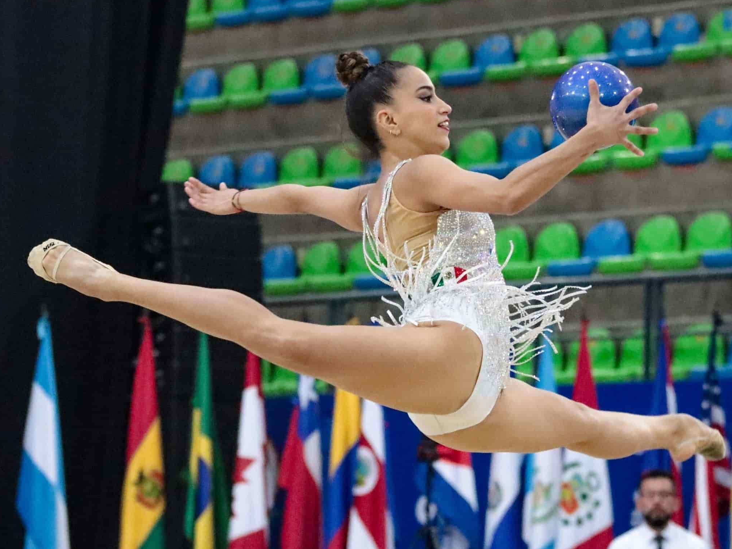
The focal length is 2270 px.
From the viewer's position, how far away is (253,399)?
12.0 metres

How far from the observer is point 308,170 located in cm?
1722

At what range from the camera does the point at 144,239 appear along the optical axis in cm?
1249

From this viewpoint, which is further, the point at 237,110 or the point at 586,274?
the point at 237,110

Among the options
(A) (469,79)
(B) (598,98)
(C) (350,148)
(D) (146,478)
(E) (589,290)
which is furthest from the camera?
(A) (469,79)

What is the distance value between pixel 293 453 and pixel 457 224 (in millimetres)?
5852

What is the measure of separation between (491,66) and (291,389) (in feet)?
10.6

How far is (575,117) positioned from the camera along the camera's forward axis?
630cm

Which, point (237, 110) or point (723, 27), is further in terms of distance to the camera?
point (237, 110)

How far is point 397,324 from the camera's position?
663 centimetres

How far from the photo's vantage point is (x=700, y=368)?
42.0 ft

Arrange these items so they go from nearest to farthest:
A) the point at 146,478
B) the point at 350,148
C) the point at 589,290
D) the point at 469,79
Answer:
the point at 350,148
the point at 146,478
the point at 589,290
the point at 469,79

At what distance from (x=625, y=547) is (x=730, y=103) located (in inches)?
200

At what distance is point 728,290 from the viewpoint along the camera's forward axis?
13796 millimetres

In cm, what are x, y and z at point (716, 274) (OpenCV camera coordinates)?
(174, 0, 1131)

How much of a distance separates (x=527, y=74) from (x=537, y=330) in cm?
954

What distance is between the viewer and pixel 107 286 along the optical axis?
19.6 feet

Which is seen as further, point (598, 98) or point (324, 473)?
point (324, 473)

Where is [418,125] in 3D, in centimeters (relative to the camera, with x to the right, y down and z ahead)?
(15, -44, 666)

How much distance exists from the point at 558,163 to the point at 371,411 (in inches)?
249

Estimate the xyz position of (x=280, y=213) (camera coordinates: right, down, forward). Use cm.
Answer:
(-29, -21, 765)

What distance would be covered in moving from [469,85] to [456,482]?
594 cm

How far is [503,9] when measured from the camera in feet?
56.9
